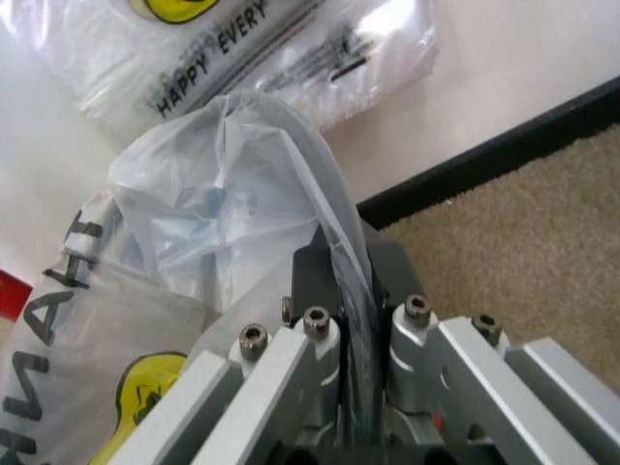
Judging by eye, the spot at pixel (540, 173) is 0.388 meters from the camera.
Between the spot at pixel (525, 260) and the spot at pixel (540, 173), the distance is 0.091 meters.
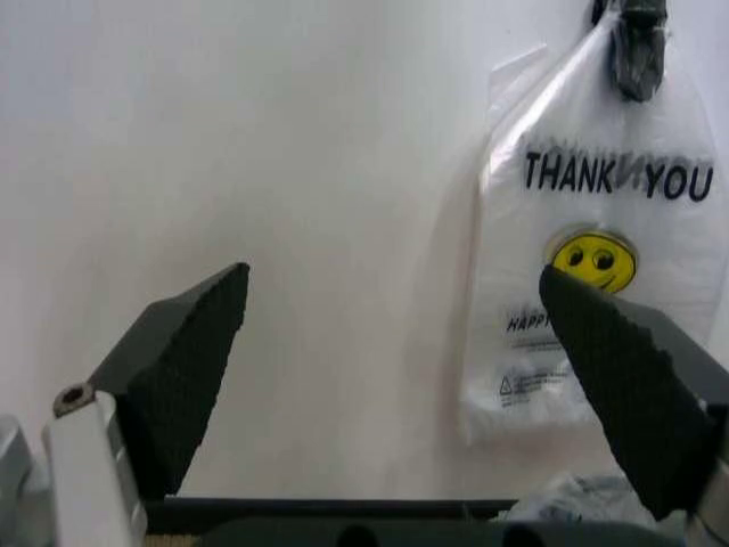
Judging by eye, the spot at pixel (124, 156) is 0.422 meters from the camera.
Between the spot at pixel (402, 435) and the spot at pixel (534, 301), the distance is 0.233 meters.
